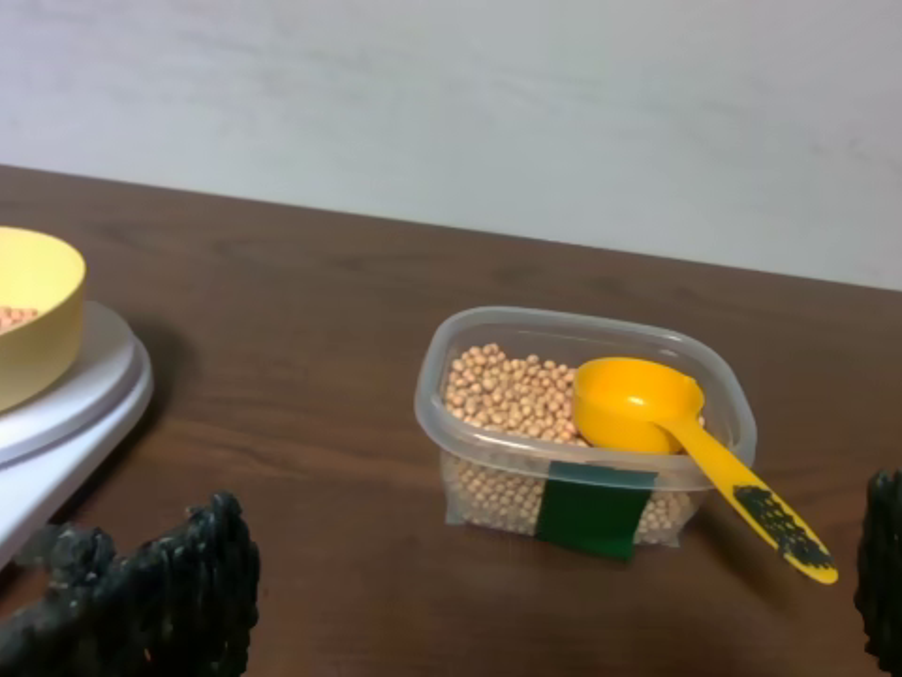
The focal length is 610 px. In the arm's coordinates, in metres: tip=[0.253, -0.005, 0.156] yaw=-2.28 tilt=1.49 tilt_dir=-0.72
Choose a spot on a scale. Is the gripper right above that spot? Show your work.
Scale: at (25, 454)
Where the gripper would land: below the picture
Offset right in the picture: about -0.211 m
Offset up in the picture: about 0.137 m
Picture right, in the arm's axes = (cos(yaw), sin(yaw)) = (cos(-2.28), sin(-2.28)) = (-0.651, -0.759)
Picture up, in the arm's axes = (-sin(yaw), cos(yaw)) = (0.759, -0.651)
Move = offset right * picture right + offset up * picture up = -0.211 * (-0.651, -0.759) + 0.137 * (0.759, -0.651) = (0.241, 0.071) m
Target = tip + move = (0.253, -0.005) + (0.241, 0.071) = (0.494, 0.066) m
Distance to move = sqrt(0.241^2 + 0.071^2) = 0.251 m
Lined up (within 0.02 m)? 0.251 >= 0.02, so no
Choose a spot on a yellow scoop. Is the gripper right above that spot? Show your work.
Yellow scoop: at (637, 401)
Where the gripper would land: below the picture
Offset right in the picture: about 0.061 m
Offset up in the picture: about 0.190 m
Picture right, in the arm's axes = (cos(yaw), sin(yaw)) = (cos(-2.28), sin(-2.28)) = (-0.651, -0.759)
Picture up, in the arm's axes = (-sin(yaw), cos(yaw)) = (0.759, -0.651)
Move = offset right * picture right + offset up * picture up = 0.061 * (-0.651, -0.759) + 0.190 * (0.759, -0.651) = (0.104, -0.170) m
Target = tip + move = (0.253, -0.005) + (0.104, -0.170) = (0.357, -0.175) m
Distance to move = sqrt(0.104^2 + (-0.170)^2) = 0.199 m
Lined up (within 0.02 m)? 0.199 >= 0.02, so no
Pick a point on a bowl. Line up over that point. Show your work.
Bowl: at (15, 269)
Where the gripper would land: below the picture
Offset right in the picture: about -0.262 m
Offset up in the picture: about 0.218 m
Picture right, in the arm's axes = (cos(yaw), sin(yaw)) = (cos(-2.28), sin(-2.28)) = (-0.651, -0.759)
Picture up, in the arm's axes = (-sin(yaw), cos(yaw)) = (0.759, -0.651)
Move = offset right * picture right + offset up * picture up = -0.262 * (-0.651, -0.759) + 0.218 * (0.759, -0.651) = (0.336, 0.057) m
Target = tip + move = (0.253, -0.005) + (0.336, 0.057) = (0.589, 0.052) m
Distance to move = sqrt(0.336^2 + 0.057^2) = 0.341 m
Lined up before moving (within 0.02 m)? 0.341 >= 0.02, so no
